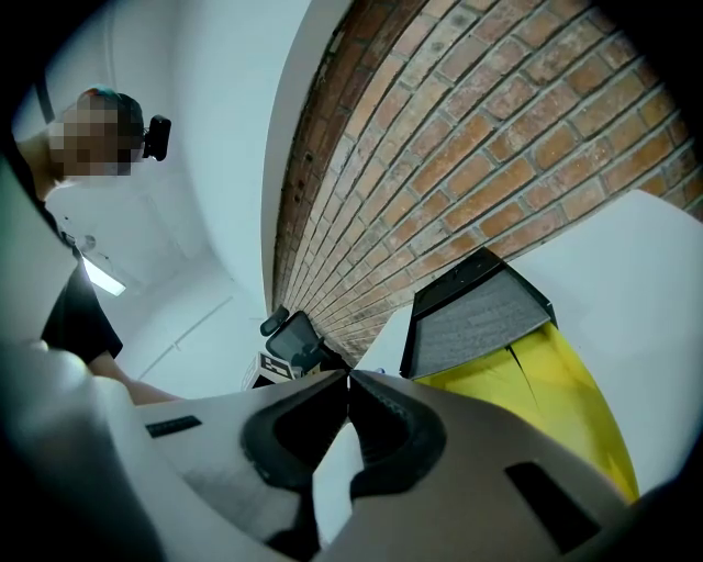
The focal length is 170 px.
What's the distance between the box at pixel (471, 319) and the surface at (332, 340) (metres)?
1.338 m or so.

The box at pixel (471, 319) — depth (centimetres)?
Close to 20.4 cm.

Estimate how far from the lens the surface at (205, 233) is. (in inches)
75.1 in, roughly.

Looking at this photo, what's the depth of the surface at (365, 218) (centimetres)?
I'd say 49.8 cm.

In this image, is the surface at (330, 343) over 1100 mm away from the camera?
Yes

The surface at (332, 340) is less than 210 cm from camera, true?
Yes

